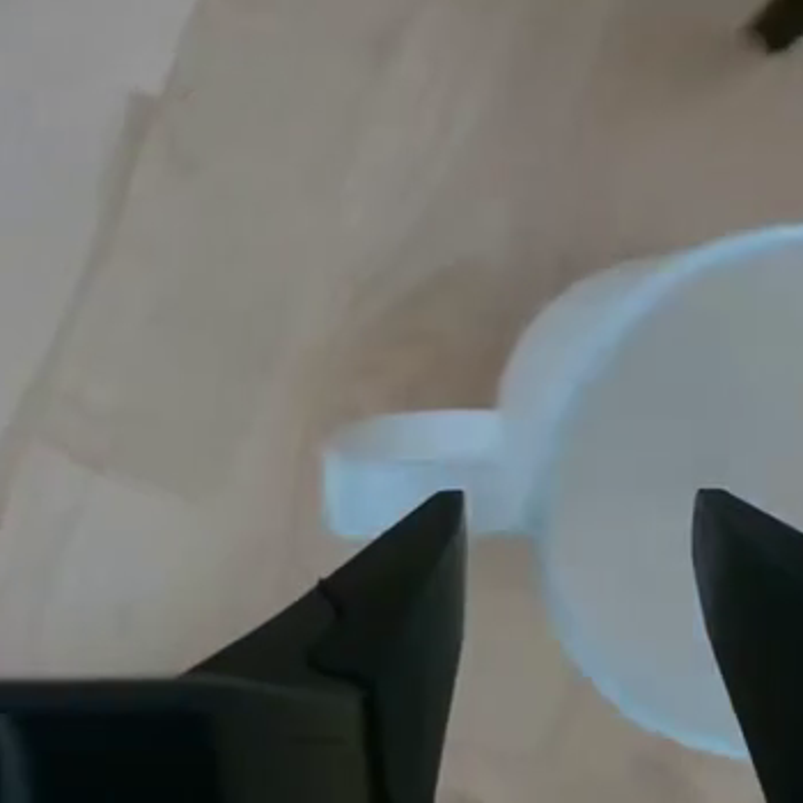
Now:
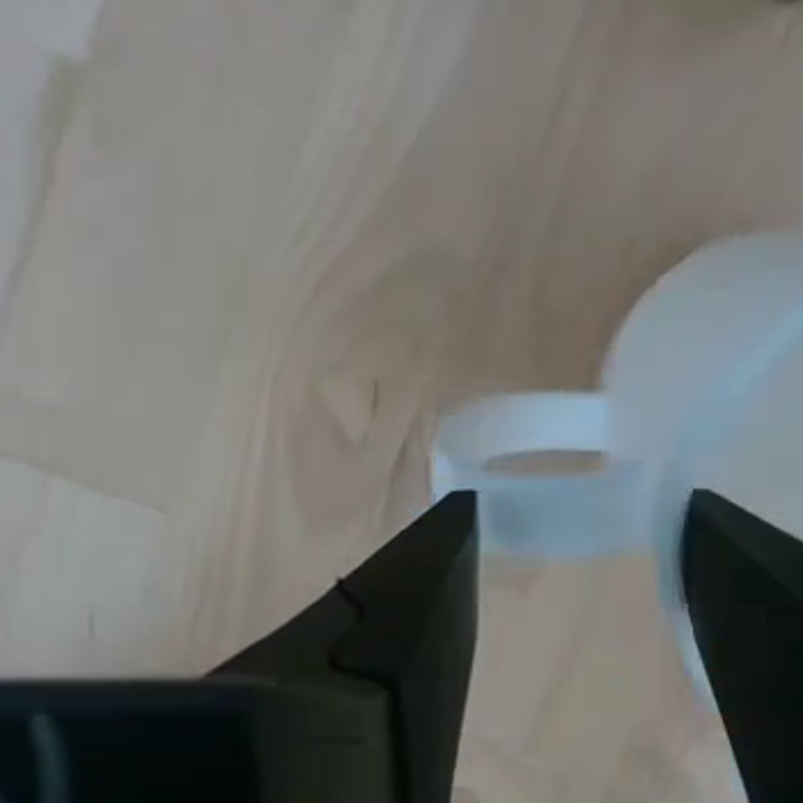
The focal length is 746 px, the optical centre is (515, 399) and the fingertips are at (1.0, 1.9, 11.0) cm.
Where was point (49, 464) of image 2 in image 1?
[99, 464]
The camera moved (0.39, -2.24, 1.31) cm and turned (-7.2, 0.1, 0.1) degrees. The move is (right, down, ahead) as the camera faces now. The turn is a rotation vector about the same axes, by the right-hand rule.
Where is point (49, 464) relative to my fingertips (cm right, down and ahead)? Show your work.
Same point in image 1: (99, 464)
Lens distortion: small
Without the rotation = (99, 464) rotated by (7.2, -0.1, -0.1) degrees = (99, 371)
Parallax in y = 371 - 464 = -93 px
Pixels from centre = 371 - 399 = -28 px
Depth = (focal length * move down - pixels from centre * move ahead) / parallax = (746 * (-2.24) - (-28) * 1.31) / (-93) = (-1671.04 - (-36.68)) / (-93) = -1634.36 / (-93) = 17.6 cm
Right of the camera: about -11.2 cm
Down from the camera: about 1.5 cm
From the fingertips = (right, down, depth) - fingertips = (-11.2, 1.5, 17.6) - (1.0, 1.9, 11.0) = (-12.2, -0.4, 6.6) cm
Is that point where the fingertips would close? no
